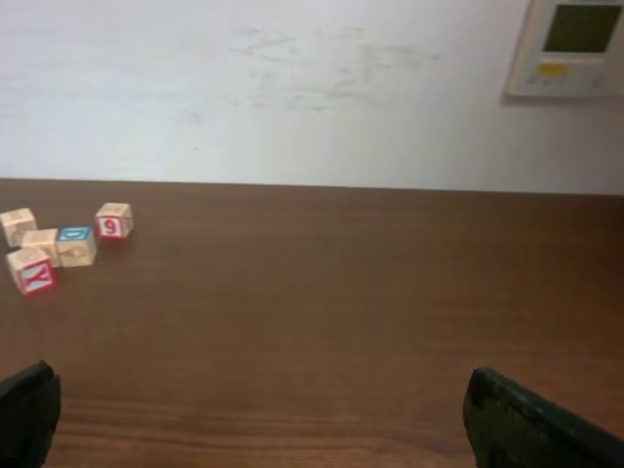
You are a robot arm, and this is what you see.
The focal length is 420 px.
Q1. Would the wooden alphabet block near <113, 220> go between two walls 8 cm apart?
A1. Yes.

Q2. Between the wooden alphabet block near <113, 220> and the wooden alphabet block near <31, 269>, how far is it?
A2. 11 cm.

